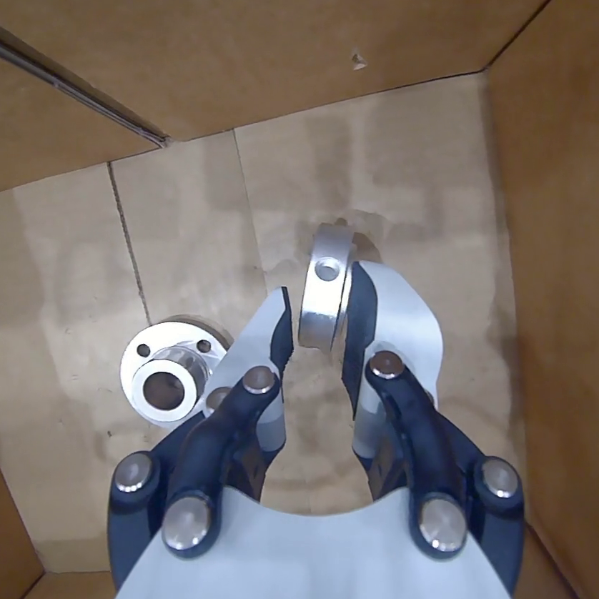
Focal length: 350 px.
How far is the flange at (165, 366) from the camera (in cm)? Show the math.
True size ≈ 4.9 cm
Edges: (139, 413), (192, 321)
Apparent size = √((192 − 139)² + (413 − 321)²) = 106 px
Distance = focal length × true size / apparent size = 350 × 4.9 / 106 = 16.2 cm
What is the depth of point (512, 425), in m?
0.176
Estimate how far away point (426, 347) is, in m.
0.094
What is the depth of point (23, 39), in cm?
6.9
